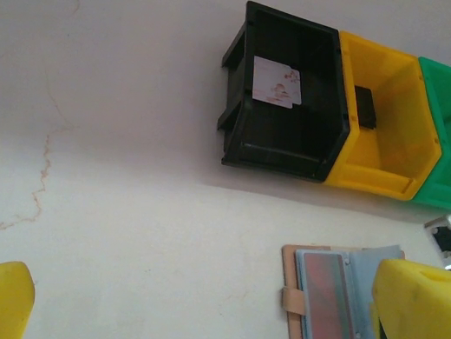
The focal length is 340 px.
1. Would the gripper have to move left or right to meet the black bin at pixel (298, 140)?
right
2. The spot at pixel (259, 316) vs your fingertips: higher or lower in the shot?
lower
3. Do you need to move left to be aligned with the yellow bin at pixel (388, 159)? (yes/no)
no
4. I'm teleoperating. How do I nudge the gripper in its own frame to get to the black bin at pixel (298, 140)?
4.8 inches right, 3.8 inches down and 12.3 inches forward
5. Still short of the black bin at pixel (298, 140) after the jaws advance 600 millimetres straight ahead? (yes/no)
no
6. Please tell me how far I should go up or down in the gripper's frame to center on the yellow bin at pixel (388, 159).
5.0 inches down
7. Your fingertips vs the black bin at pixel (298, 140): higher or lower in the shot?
lower
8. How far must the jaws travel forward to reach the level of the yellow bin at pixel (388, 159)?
~12.6 inches
